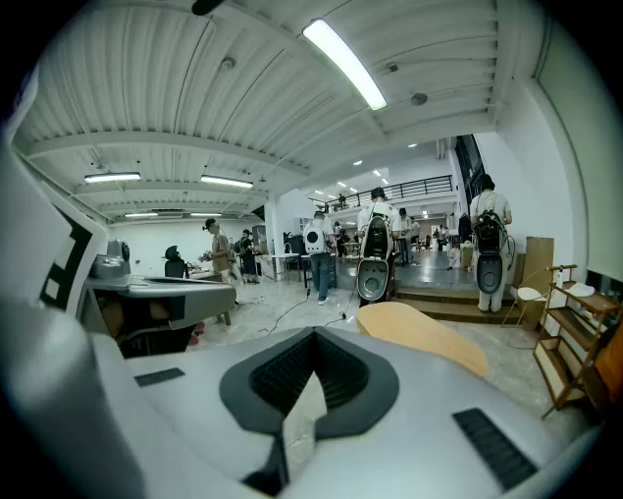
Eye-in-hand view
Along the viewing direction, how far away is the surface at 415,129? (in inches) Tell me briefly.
The surface at 415,129 sits 68.4 in from the camera.

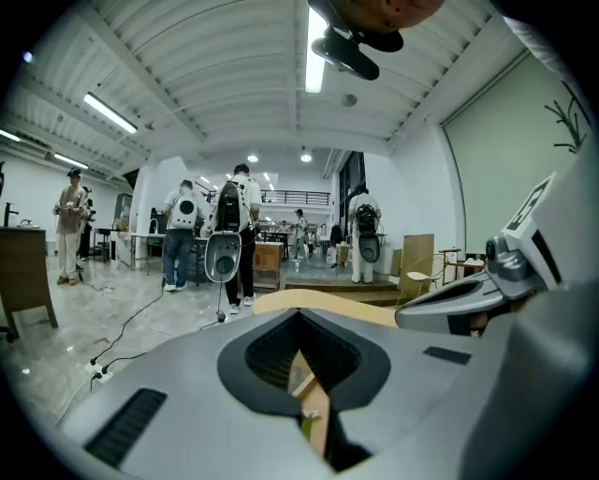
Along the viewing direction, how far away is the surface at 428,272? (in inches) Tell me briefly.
The surface at 428,272 sits 58.9 in from the camera.

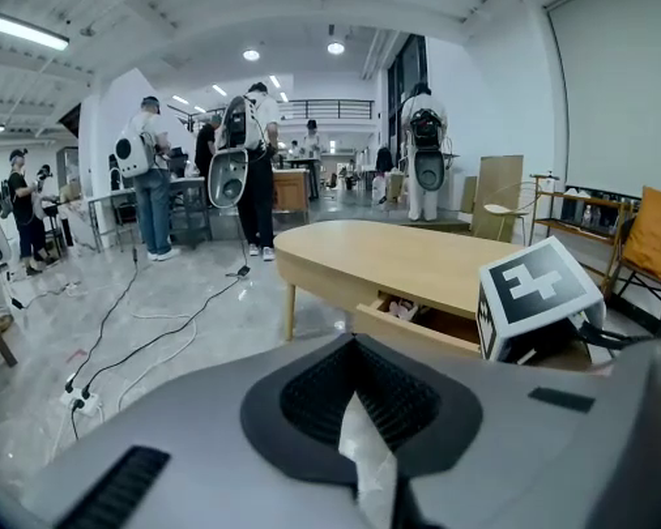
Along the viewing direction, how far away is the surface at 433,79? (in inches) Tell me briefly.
The surface at 433,79 sits 86.9 in from the camera.

